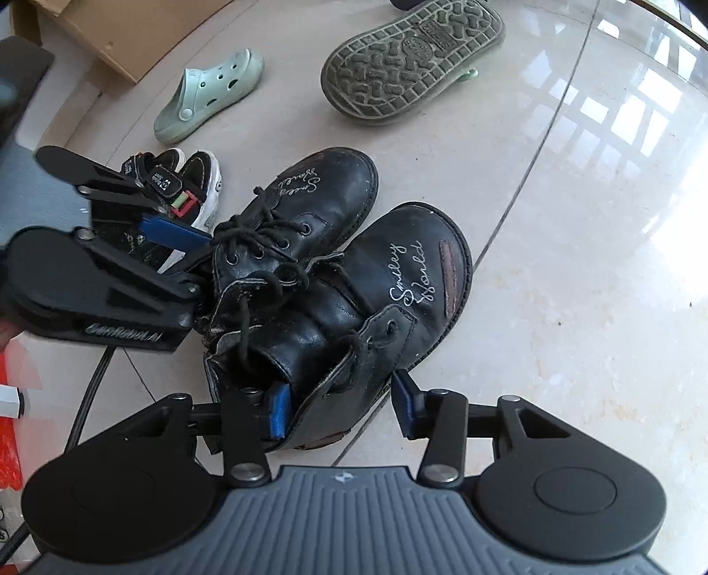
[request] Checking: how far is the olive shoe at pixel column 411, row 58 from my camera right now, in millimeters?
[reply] Roughly 204 millimeters.
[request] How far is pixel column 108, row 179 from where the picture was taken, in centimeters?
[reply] 14.7 centimeters.
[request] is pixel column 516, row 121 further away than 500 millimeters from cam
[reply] No
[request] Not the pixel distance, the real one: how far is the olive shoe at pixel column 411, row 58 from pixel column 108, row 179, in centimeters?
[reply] I get 22.9 centimeters.
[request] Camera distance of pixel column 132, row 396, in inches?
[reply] Maybe 10.9 inches.
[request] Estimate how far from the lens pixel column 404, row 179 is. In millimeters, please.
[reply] Around 232 millimeters.
